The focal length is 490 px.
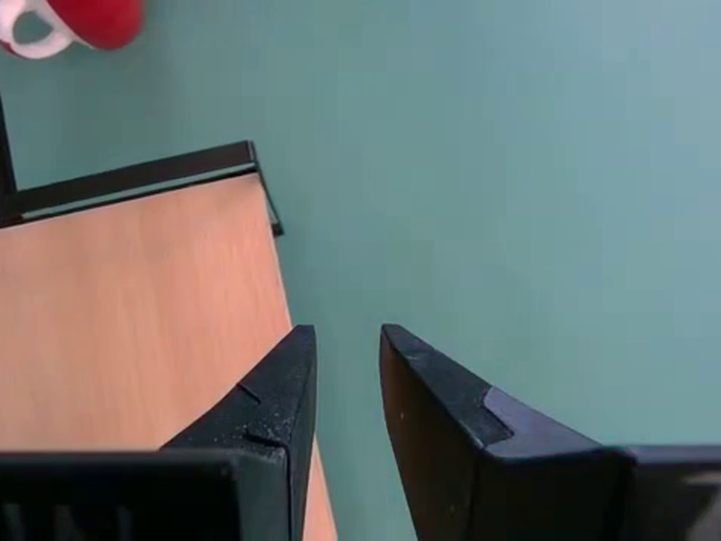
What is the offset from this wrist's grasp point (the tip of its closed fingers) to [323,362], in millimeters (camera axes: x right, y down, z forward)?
(-30, 56, 284)

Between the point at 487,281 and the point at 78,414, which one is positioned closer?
the point at 78,414

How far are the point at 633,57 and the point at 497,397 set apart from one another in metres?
0.460

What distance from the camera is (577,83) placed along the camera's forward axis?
42.7cm

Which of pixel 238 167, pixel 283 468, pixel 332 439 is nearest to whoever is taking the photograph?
pixel 283 468

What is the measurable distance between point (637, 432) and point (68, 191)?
1.434 ft

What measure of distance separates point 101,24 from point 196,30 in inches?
3.12

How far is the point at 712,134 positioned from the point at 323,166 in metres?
0.324

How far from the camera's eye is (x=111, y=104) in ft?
1.285

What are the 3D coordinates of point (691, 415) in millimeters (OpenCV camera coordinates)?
(262, 115, 415)

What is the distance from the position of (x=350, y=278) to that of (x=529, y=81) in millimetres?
223

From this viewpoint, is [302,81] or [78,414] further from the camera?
[302,81]

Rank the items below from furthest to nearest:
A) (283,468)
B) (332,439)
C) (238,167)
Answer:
(332,439), (238,167), (283,468)

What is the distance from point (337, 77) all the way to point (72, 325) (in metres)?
0.288

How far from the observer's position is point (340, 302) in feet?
1.305

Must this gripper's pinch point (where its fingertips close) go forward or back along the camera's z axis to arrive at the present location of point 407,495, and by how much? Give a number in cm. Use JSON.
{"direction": "back", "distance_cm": 2.2}

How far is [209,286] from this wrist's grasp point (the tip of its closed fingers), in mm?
154

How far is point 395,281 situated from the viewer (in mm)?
403

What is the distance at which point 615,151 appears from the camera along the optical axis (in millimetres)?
425

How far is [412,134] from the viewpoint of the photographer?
0.412 meters

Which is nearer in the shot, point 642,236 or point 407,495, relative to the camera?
point 407,495

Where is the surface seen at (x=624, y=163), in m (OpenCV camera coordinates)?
(0.216, -0.089, 0.425)

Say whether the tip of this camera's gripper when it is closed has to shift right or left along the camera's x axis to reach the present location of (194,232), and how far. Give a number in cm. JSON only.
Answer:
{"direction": "left", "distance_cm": 8.5}

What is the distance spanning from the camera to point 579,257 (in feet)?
1.366

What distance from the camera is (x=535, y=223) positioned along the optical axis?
41.5cm

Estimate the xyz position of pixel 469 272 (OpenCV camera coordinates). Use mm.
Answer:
(87, 2, 408)

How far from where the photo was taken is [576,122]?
42.4 cm
